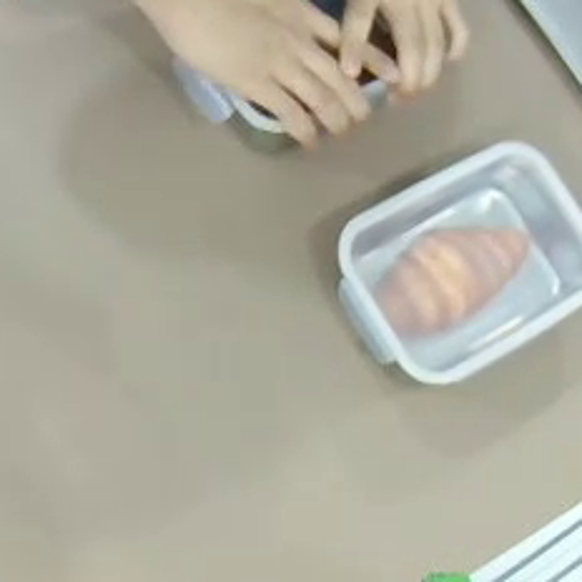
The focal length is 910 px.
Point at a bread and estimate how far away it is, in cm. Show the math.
Position in the image: (452, 272)
Edges: (424, 235), (482, 307)
Size in pixels = √((482 - 424)² + (307 - 235)²) = 92 px
Physical size ≈ 6.8 cm
Depth = focal length · physical size / size in pixels = 910 · 6.8 / 92 = 67.3 cm
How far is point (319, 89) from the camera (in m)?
0.612
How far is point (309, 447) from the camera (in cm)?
64.5
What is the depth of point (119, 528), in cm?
62.7
